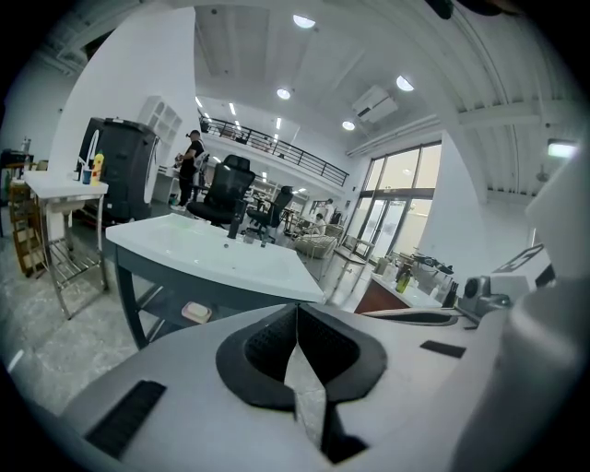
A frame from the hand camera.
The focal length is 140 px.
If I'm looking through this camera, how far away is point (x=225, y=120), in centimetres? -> Depth: 524.6 cm.
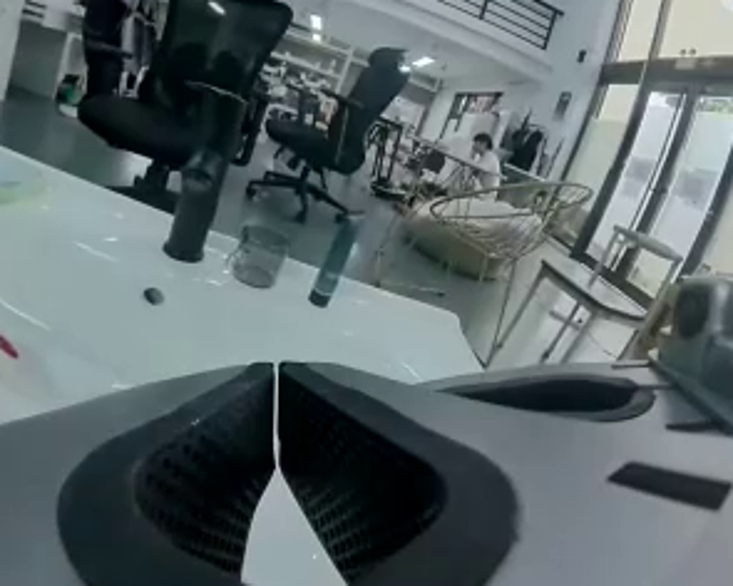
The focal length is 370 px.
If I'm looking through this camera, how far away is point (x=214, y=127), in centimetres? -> Depth: 30.6 cm.
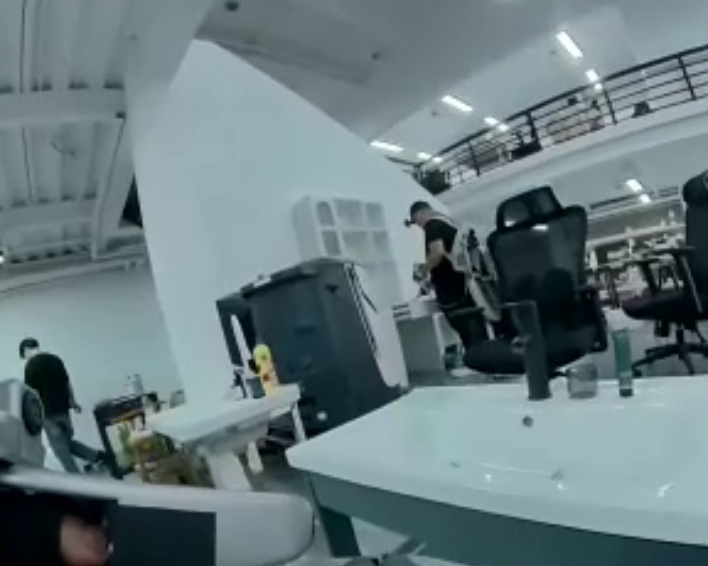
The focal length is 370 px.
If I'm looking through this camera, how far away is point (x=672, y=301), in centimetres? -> Depth: 167.4 cm.
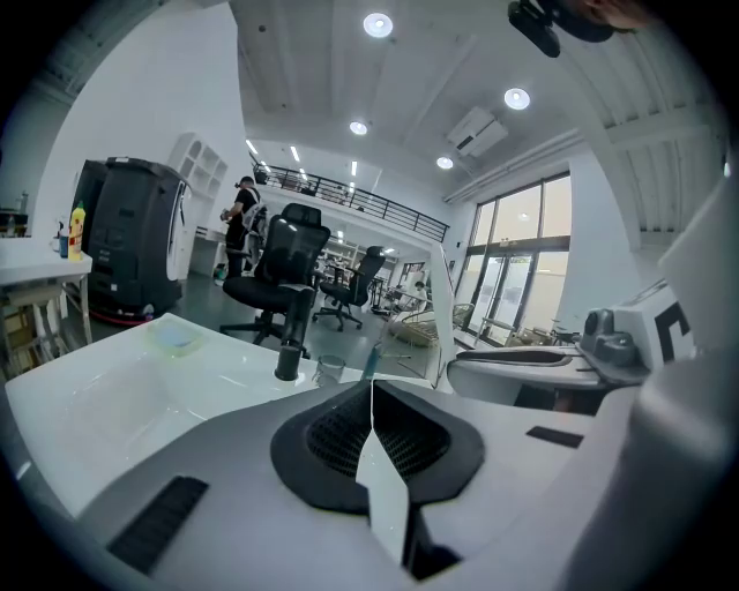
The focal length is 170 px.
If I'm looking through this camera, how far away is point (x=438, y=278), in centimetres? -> Depth: 14.0 cm.
